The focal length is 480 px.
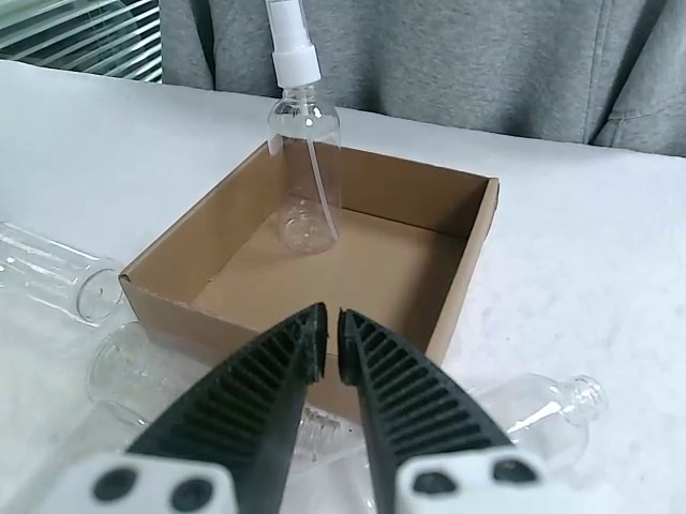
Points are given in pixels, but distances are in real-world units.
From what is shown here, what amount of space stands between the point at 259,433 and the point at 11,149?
0.443 m

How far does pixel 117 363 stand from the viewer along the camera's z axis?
0.821 feet

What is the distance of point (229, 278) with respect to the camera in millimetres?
291

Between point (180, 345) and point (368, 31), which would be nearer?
point (180, 345)

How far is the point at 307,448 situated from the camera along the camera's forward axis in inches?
8.43

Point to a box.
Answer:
(215, 305)

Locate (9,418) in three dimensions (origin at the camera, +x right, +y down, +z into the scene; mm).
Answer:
(-162, 76, 226)

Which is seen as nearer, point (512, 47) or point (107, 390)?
point (107, 390)

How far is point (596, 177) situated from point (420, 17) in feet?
0.598

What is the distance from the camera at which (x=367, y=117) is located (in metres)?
0.449

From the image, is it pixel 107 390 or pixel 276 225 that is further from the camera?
pixel 276 225

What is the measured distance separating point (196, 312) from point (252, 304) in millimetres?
66

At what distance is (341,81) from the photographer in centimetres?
44.2

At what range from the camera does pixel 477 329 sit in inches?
10.38

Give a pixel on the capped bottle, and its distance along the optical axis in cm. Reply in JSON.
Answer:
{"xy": [306, 172], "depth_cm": 27.8}

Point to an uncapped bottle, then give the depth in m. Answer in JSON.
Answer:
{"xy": [541, 411], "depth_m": 0.229}

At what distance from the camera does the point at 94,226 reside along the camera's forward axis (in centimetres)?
33.6

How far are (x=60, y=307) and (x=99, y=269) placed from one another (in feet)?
0.111

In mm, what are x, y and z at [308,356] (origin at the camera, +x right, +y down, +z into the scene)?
(-12, 26, 125)

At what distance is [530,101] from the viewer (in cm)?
39.5
